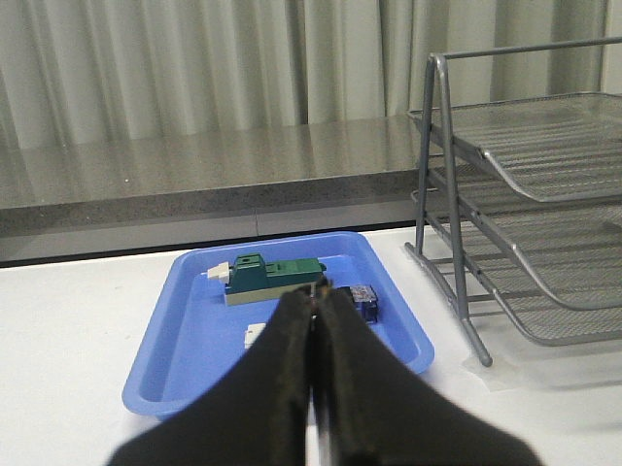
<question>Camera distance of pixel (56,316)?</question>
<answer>around 0.589 meters</answer>
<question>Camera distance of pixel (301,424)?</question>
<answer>around 0.079 meters</answer>
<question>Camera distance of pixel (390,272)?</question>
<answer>around 0.620 meters</answer>
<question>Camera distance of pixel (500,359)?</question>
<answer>around 0.435 meters</answer>
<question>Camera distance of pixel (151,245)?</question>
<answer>around 0.760 meters</answer>
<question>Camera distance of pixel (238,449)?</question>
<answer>around 0.061 meters</answer>
